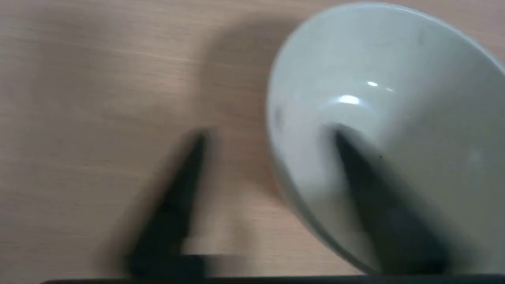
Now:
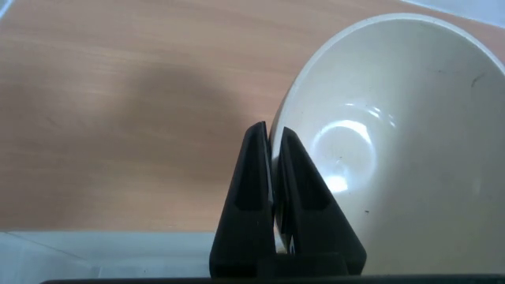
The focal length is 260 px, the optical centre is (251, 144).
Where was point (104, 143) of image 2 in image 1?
[24, 141]
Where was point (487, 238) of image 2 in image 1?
out of view
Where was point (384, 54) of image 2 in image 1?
out of view
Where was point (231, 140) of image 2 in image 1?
[263, 129]
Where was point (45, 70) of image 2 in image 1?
out of view
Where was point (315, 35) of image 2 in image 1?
out of view
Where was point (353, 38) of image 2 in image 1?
moved
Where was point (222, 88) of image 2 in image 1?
[249, 33]
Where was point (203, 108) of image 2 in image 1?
[214, 70]
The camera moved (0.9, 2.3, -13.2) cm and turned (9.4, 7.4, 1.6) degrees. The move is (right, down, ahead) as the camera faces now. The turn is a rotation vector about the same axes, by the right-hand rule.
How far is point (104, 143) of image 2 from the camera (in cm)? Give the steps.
Same point in image 1: (24, 141)
Lens distortion: small
With the camera's turn undone = (24, 141) rotated by (-9.4, -7.4, -1.6) degrees = (-47, 195)
Disparity in x = -47 - 104 = -151 px
Pixels from centre = -47 - 251 = -298 px
Depth = (focal length * move right - pixels from centre * move ahead) / disparity = (260 * 0.9 - (-298) * (-13.2)) / (-151) = (234 - 3933.6) / (-151) = -3699.6 / (-151) = 24.5 cm
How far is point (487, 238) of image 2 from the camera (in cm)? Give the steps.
Same point in image 1: out of view, so can't triangulate
Depth by eye ~ 14.3 cm
